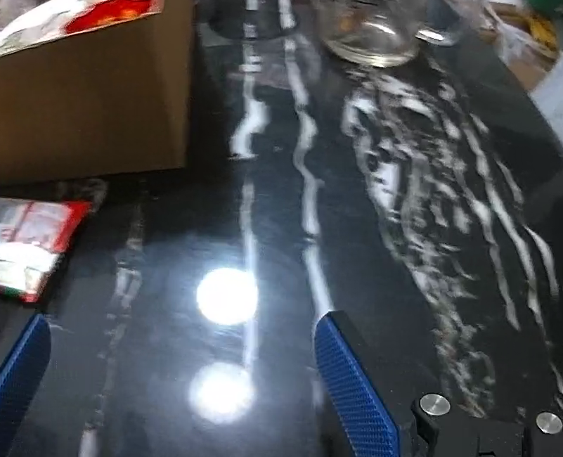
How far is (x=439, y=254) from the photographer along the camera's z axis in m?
0.19

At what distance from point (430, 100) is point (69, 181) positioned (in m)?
0.23

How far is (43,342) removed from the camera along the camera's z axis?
0.336 ft

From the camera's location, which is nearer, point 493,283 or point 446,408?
point 446,408

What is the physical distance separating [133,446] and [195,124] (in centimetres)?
17.8

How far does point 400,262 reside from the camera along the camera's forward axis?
0.621 feet

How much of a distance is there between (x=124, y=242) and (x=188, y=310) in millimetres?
48

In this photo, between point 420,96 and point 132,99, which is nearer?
point 132,99

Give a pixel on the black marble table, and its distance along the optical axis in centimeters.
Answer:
(333, 209), 20.7 centimeters

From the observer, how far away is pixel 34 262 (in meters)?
0.17

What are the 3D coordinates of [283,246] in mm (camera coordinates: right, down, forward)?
(1, 8, 193)

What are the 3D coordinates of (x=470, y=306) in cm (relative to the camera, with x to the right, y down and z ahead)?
(8.4, 3.4, 17.6)

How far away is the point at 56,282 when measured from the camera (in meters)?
0.18

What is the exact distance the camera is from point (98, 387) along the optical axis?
0.490ft

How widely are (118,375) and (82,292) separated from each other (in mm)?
44

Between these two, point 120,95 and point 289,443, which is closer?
point 289,443

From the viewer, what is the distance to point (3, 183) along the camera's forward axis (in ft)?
0.69

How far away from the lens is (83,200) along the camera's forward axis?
206mm
